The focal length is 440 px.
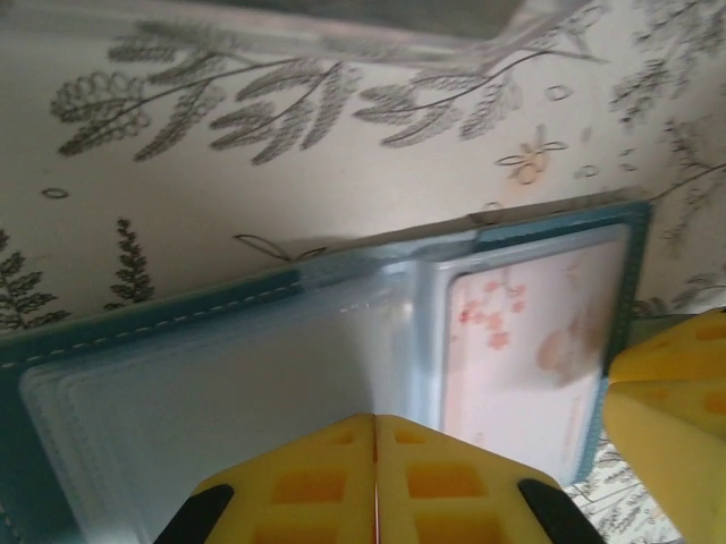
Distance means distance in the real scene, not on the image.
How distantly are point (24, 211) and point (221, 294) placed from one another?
1.32 inches

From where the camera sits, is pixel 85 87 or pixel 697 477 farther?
pixel 697 477

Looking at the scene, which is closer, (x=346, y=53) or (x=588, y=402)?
(x=346, y=53)

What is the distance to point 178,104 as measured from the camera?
7.2 cm

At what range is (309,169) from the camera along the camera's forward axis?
84 mm

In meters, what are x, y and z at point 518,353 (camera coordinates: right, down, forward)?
(0.040, 0.021, 0.117)

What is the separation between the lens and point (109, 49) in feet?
0.215

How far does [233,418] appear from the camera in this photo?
0.093 m

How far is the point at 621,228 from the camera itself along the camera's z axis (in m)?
0.121

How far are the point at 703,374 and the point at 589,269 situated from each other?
0.042m

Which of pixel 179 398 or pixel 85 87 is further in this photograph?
pixel 179 398

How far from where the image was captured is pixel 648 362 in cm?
12.5

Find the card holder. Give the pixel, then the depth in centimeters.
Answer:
(114, 337), 7.9 centimeters

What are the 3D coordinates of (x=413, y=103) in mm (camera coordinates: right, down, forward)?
(9, -34, 87)

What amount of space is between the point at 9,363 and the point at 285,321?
0.047 m

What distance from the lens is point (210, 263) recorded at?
0.273ft

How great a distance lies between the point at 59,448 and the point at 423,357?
0.076 meters

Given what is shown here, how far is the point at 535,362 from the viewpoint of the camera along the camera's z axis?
0.121 meters
